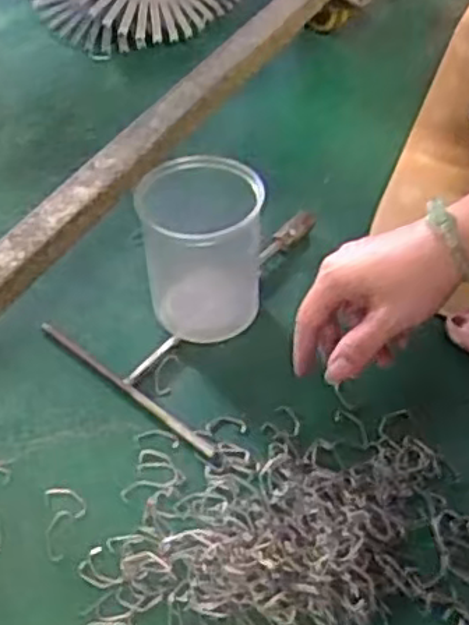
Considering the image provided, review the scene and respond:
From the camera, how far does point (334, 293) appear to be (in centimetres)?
49.4

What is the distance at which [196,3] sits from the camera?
3.458 feet

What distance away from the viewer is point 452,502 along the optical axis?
685 millimetres

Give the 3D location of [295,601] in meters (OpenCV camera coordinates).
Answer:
(0.044, 0.214, 0.599)

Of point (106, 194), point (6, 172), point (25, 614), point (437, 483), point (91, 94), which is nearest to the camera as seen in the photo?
point (25, 614)

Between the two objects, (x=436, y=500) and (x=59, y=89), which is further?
(x=59, y=89)

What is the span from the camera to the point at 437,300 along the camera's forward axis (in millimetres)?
465

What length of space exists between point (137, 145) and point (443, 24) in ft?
2.399

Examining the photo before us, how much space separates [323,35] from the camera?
1068mm

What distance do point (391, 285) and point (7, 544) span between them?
34.7cm

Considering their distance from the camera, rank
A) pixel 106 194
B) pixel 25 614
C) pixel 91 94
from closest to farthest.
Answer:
1. pixel 25 614
2. pixel 106 194
3. pixel 91 94

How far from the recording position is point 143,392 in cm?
69.5

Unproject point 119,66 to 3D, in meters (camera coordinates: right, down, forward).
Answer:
(-0.144, -0.305, 0.987)

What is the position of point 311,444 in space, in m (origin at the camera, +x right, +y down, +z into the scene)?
(0.065, 0.112, 0.691)

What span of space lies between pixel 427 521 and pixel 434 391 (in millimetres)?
128

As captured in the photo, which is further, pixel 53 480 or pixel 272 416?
pixel 272 416

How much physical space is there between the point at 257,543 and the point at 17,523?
0.185 metres

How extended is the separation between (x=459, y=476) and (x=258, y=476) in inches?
6.94

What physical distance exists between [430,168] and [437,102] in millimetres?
122

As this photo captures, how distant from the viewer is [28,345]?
702 mm

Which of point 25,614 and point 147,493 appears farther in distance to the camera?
point 147,493

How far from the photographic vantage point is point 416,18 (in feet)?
3.868

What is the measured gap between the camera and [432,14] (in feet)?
3.946
